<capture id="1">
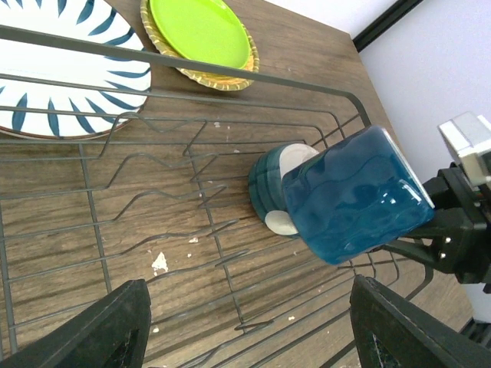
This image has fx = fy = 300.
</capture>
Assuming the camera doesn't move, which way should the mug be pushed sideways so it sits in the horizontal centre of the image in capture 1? left
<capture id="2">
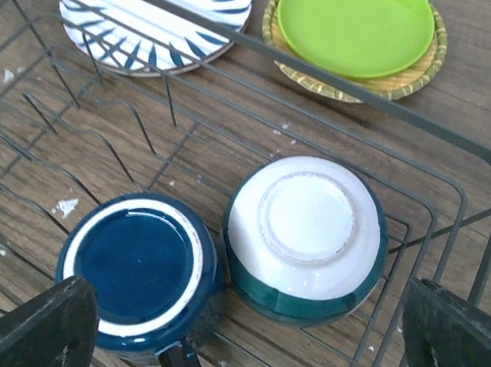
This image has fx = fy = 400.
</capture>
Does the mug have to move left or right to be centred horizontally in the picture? right
